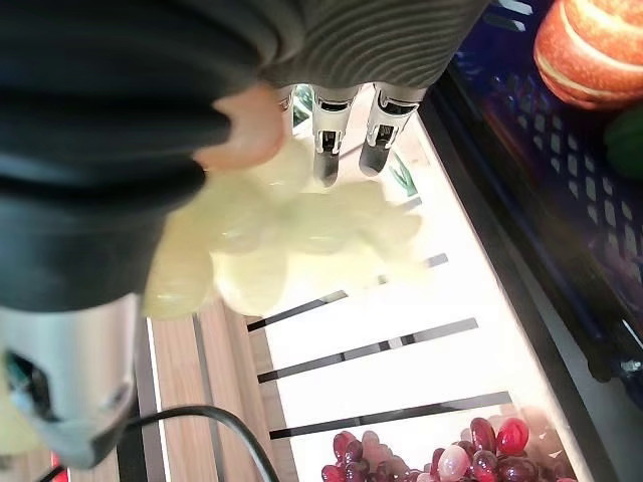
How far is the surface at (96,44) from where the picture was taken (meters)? About 0.038 m.
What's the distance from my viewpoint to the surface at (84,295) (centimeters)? I'd estimate 5.8 cm.
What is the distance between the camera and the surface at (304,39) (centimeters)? About 6.9 cm.
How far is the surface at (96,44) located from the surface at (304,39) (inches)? ~1.8 in
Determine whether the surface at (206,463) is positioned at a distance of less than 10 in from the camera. no
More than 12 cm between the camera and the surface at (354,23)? no
